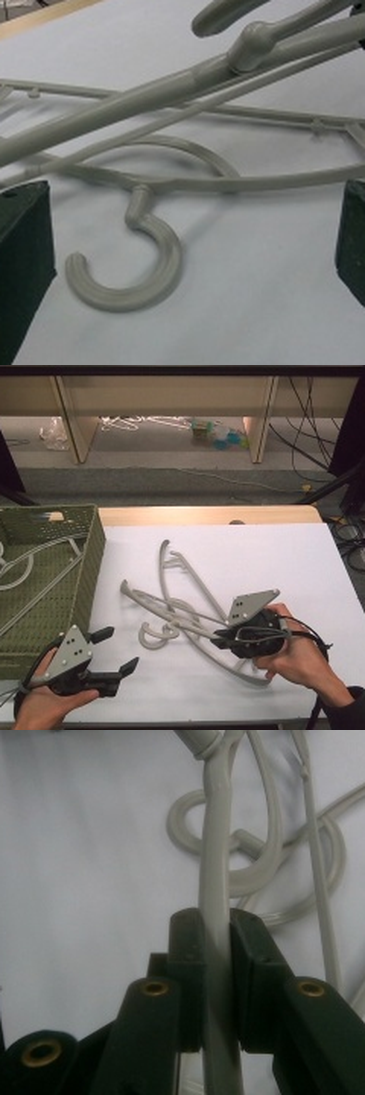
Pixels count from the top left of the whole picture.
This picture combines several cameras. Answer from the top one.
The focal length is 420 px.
Does the spot at (223,245) fall at a range of less than 30 centimeters from the camera? Return a boolean. true
Not the pixel distance, the real one: how far is the spot at (89,200) from the spot at (195,108)? About 12.3 centimeters apart.
Is the spot at (85,20) further back in the scene than the spot at (238,208)? Return a boolean. true
